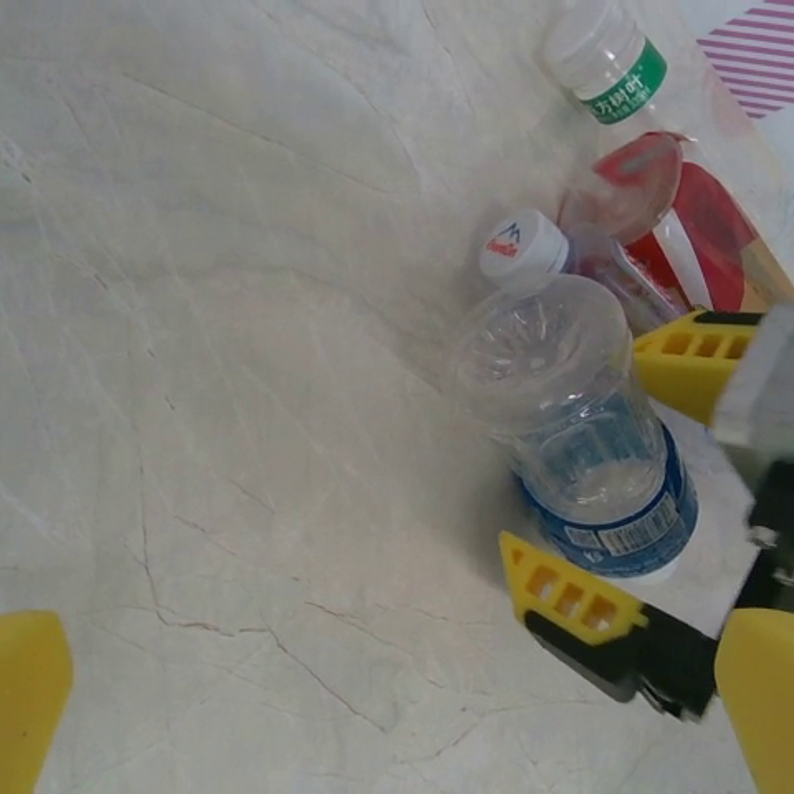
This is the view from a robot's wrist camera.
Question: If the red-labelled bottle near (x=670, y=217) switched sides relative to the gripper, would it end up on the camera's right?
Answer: no

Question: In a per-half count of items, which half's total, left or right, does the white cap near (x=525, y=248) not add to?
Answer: left

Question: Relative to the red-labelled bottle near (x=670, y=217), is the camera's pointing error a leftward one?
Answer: yes

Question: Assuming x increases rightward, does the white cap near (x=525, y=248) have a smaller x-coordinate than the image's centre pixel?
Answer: no

